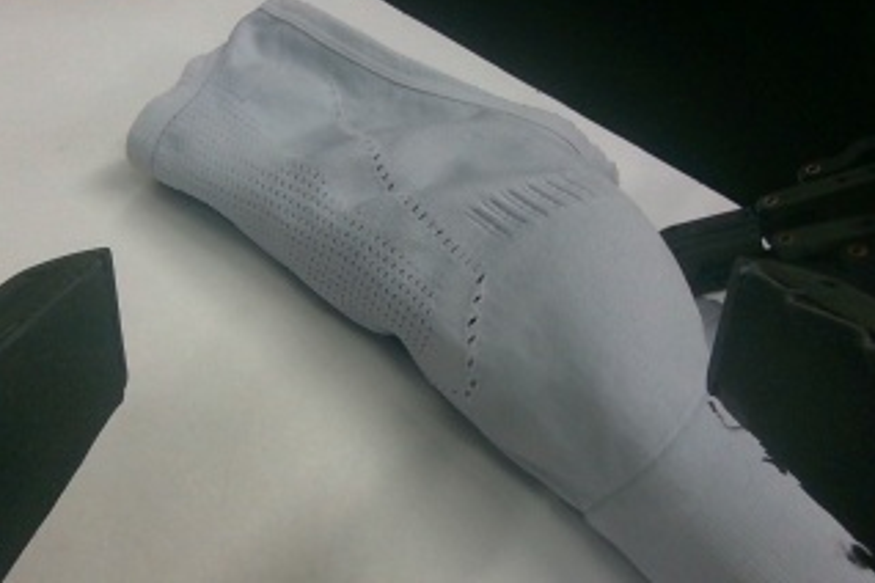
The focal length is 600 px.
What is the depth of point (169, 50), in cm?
34.9
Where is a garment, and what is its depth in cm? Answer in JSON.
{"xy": [427, 193], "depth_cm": 21.2}
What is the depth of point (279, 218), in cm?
22.7
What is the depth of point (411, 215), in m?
0.209
